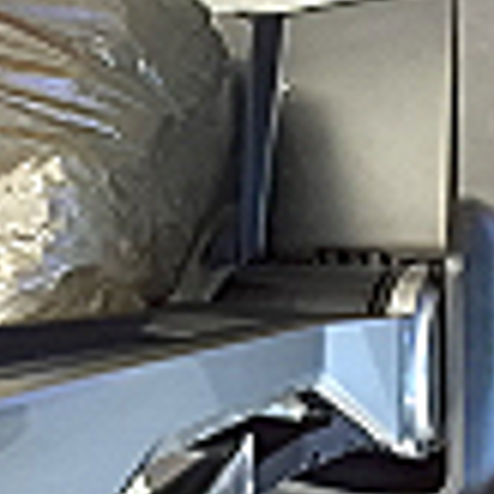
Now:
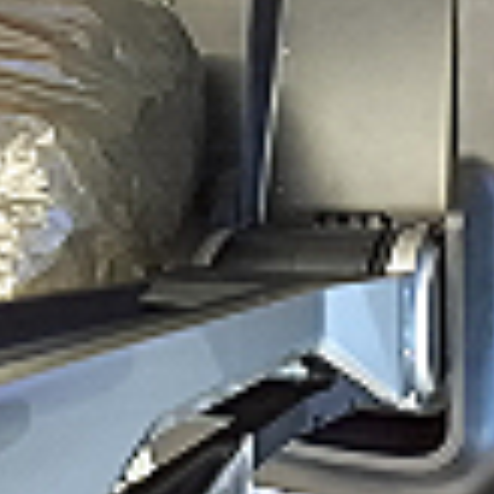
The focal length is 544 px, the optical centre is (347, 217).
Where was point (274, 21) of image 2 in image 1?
[274, 56]
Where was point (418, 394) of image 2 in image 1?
[418, 441]
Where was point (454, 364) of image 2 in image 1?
[454, 408]
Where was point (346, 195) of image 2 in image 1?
[346, 232]
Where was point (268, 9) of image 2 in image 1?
[268, 44]
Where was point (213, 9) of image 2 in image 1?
hidden
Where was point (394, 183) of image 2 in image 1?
[394, 220]
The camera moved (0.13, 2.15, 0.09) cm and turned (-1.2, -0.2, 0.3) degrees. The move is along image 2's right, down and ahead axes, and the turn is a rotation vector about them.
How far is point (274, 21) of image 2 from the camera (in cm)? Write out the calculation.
Match in image 1: (274, 56)
Lens distortion: small
Corrected for the turn = (274, 56) rotated by (1.2, 0.2, -0.3) degrees = (275, 44)
Disparity in y = 44 - 21 = 23 px
Pixels from centre = 44 - 217 = -173 px
Depth = (focal length · move down - pixels from centre · move ahead) / disparity = (544 · 2.15 - (-173) · 0.09) / 23 = (1169.6 - (-15.57)) / 23 = 1185.17 / 23 = 51.5 cm
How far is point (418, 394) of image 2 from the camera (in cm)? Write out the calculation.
Match in image 1: (418, 441)
Lens distortion: small
Corrected for the turn = (418, 441) rotated by (1.2, 0.2, -0.3) degrees = (420, 428)
Disparity in y = 428 - 394 = 34 px
Pixels from centre = 428 - 217 = 211 px
Depth = (focal length · move down - pixels from centre · move ahead) / disparity = (544 · 2.15 - 211 · 0.09) / 34 = (1169.6 - 18.99) / 34 = 1150.61 / 34 = 33.8 cm
